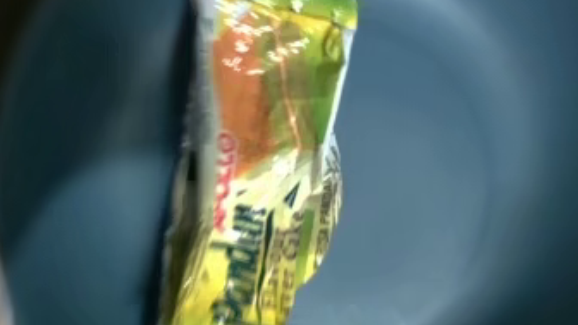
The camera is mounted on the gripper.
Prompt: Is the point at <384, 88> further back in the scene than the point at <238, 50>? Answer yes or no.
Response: yes

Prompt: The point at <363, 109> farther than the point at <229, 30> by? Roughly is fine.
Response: approx. 3 cm

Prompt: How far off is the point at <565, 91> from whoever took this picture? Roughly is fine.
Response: approx. 19 cm

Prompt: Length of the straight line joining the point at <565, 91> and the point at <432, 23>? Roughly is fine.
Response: approx. 5 cm

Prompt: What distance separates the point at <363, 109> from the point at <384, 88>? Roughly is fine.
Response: approx. 1 cm

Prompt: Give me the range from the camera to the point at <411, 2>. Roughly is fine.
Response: approx. 19 cm

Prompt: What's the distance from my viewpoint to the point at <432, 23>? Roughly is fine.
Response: approx. 20 cm

